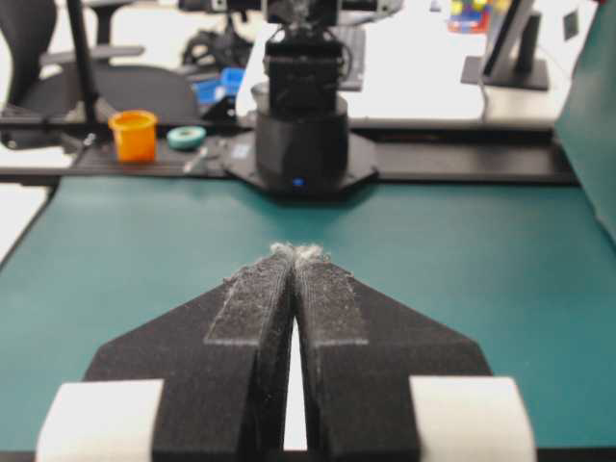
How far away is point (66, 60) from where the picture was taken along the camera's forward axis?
4.610 ft

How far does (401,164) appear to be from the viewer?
33.00 inches

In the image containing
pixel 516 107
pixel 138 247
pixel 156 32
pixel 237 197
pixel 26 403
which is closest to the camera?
pixel 26 403

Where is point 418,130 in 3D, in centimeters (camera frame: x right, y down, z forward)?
(16.4, -15.7, 89.9)

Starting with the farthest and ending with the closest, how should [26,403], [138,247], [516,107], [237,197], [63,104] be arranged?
[63,104] → [516,107] → [237,197] → [138,247] → [26,403]

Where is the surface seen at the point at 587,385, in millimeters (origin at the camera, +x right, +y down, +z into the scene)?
(235, 121, 519)

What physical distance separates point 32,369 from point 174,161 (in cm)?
38.3

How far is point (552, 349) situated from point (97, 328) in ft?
1.34

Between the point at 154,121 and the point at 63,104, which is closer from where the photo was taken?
the point at 154,121

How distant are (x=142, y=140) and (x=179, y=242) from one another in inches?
7.26

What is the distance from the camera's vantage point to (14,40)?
1404 millimetres

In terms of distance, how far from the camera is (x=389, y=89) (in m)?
1.14

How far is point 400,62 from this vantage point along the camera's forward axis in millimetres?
1286

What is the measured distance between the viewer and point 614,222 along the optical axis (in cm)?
68.0

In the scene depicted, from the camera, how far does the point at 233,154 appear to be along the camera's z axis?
80.4 centimetres

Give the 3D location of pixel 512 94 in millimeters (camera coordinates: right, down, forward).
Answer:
(371, -258, 1112)

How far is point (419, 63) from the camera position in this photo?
1284 mm

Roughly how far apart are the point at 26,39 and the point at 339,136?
1.05 m

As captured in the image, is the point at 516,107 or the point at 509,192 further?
the point at 516,107

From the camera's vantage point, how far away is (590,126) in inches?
28.69

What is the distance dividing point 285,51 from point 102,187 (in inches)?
11.96

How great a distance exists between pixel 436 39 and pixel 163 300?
3.540 feet

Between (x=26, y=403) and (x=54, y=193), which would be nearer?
(x=26, y=403)
